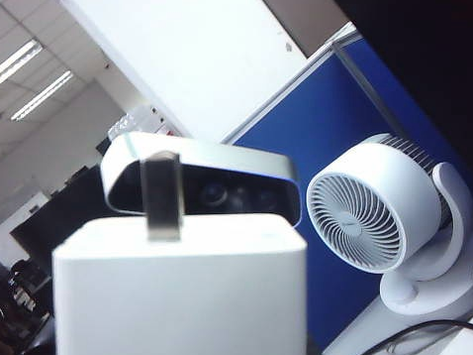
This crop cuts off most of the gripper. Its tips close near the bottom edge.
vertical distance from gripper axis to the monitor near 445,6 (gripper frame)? 0.003 meters up
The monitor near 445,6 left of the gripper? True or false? false
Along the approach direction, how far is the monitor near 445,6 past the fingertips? 0.320 meters
